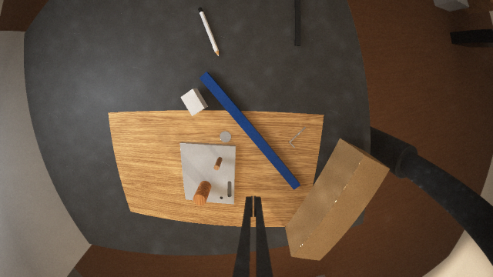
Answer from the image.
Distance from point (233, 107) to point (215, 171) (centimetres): 13.0 cm
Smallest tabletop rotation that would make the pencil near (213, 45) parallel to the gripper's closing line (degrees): 70°
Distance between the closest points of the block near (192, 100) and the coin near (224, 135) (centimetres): 5.4 cm
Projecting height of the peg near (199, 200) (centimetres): 5.1 cm
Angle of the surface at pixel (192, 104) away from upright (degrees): 90°
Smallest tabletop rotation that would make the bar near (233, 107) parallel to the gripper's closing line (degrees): 52°
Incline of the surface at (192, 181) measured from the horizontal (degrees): 0°
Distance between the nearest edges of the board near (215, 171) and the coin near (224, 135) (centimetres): 0.4 cm
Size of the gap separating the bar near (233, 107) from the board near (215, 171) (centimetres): 3.1 cm
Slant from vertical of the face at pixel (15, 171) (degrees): 0°
